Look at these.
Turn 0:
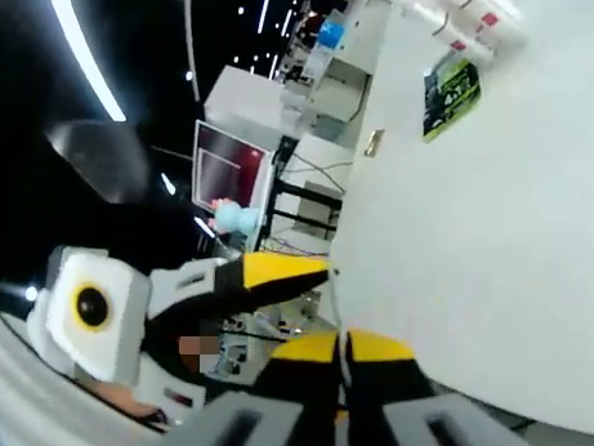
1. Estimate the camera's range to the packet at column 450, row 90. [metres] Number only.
0.283
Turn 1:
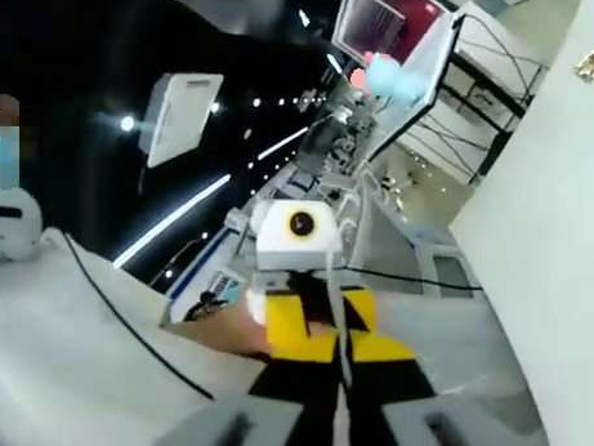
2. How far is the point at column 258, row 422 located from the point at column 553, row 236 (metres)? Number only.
0.312
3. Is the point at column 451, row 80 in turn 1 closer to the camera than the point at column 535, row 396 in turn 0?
nope
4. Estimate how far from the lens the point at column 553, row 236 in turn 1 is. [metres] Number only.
0.189
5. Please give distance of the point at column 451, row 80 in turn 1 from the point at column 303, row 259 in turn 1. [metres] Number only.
2.373
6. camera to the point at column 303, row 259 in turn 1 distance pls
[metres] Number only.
0.225
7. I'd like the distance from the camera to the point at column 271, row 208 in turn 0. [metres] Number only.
0.651
